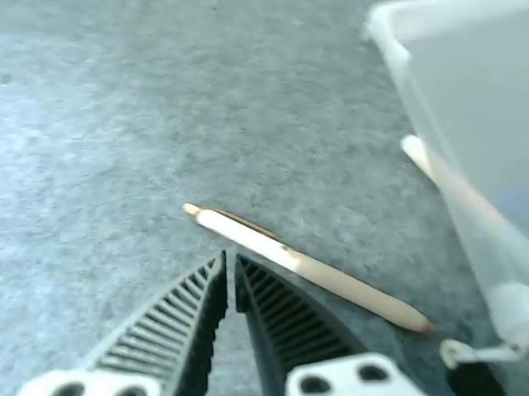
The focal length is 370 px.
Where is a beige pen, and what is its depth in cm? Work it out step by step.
Position in the image: (306, 267)
Edge pixels: (185, 203), (433, 330)
Span in the image = √((433 - 185)² + (330 - 203)²) = 279 px
Real span ≈ 13.6 cm
Distance = focal length · real span / span in the image = 370 · 13.6 / 279 = 18.0 cm
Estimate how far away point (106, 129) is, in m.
0.245
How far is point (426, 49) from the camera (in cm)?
22.6
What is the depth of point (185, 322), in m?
0.094
